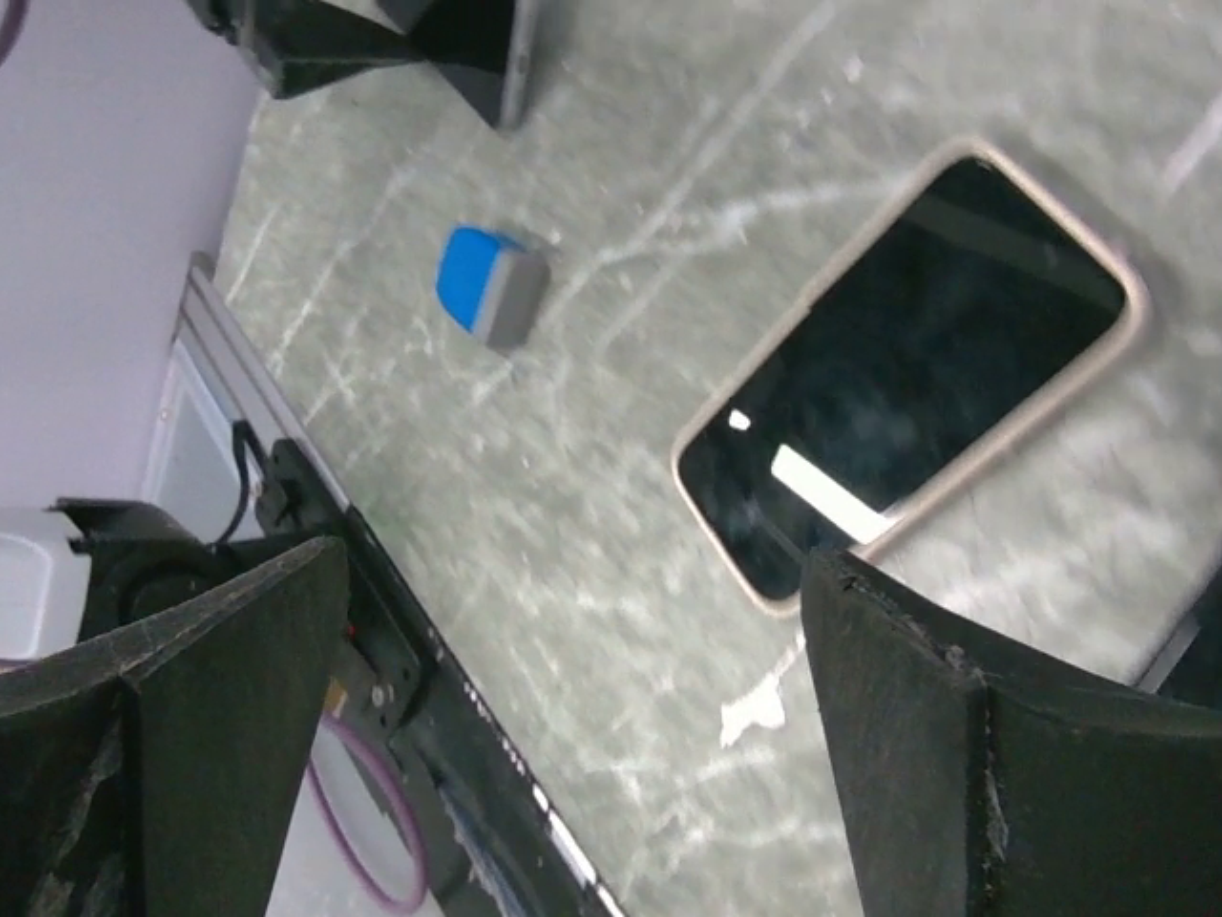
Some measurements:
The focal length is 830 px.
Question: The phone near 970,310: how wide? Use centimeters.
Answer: 7.6

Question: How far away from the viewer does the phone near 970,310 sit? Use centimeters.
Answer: 23.4

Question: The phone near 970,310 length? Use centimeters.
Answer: 15.0

